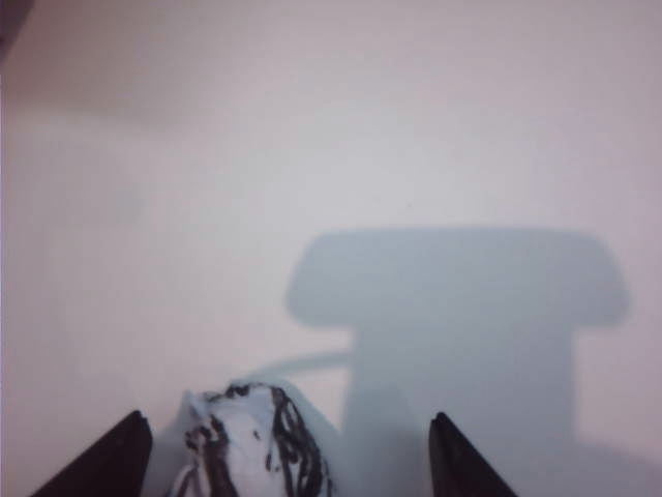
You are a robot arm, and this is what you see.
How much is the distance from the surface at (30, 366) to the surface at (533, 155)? About 151 millimetres.
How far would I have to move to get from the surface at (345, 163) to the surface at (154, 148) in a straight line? About 61 millimetres.
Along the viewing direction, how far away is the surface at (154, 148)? About 147 millimetres.
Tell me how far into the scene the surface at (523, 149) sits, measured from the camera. About 131 millimetres.
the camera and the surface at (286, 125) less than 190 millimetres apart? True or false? True.
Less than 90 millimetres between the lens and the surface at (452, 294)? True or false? False.
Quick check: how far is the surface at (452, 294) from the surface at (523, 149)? About 46 millimetres.
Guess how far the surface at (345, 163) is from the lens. About 137 millimetres.
